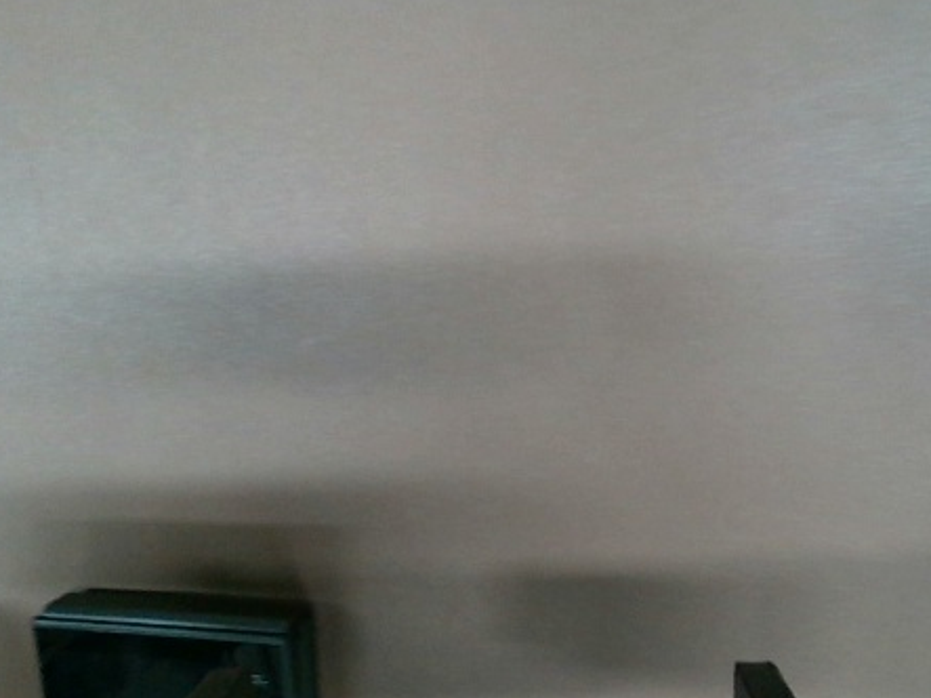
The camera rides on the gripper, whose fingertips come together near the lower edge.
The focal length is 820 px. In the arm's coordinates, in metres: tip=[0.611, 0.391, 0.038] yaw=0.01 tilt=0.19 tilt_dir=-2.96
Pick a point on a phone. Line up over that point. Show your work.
Phone: pixel (146, 686)
Going straight down, the gripper lands at: (534, 601)
Error right in the picture ≈ -0.098 m
Error up in the picture ≈ -0.023 m
Picture right, in the arm's axes = (cos(yaw), sin(yaw)) = (cos(0.01), sin(0.01)) = (1.000, 0.010)
Picture up, in the arm's axes = (-sin(yaw), cos(yaw)) = (-0.010, 1.000)
Move = error right × picture right + error up × picture up = -0.098 × (1.000, 0.010) + (-0.023) × (-0.010, 1.000) = (-0.098, -0.024) m
New position = tip + move = (0.611, 0.391) + (-0.098, -0.024) = (0.513, 0.367) m
Length of the move = √((-0.098)² + (-0.024)²) = 0.101 m
Already lined up (within 0.02 m)? 0.101 ≥ 0.02, so no
